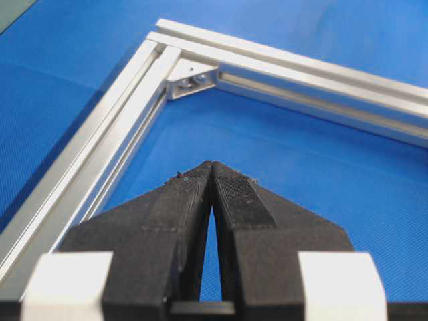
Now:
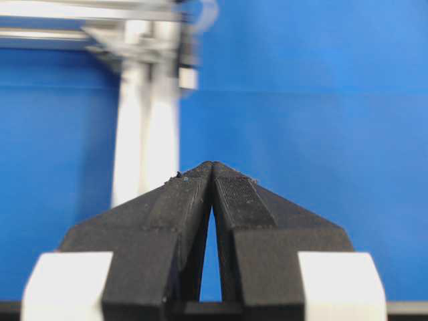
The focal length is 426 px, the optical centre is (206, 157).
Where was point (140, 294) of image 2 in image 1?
on the gripper
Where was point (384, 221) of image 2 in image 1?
out of view
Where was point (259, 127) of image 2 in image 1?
out of view
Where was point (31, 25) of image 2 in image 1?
[413, 121]
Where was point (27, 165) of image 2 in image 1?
[407, 264]
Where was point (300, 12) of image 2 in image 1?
out of view
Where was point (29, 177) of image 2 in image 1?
[410, 278]
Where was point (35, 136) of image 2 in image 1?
[412, 234]
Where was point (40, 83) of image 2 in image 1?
[409, 179]
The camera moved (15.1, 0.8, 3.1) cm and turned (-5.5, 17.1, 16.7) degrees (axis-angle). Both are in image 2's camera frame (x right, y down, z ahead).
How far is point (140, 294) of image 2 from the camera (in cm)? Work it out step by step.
Match in image 1: it moves with the camera, so can't triangulate
Estimated depth: about 6.2 cm
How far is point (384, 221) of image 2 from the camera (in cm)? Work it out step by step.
Match in image 1: out of view, so can't triangulate
Estimated depth: about 25.2 cm
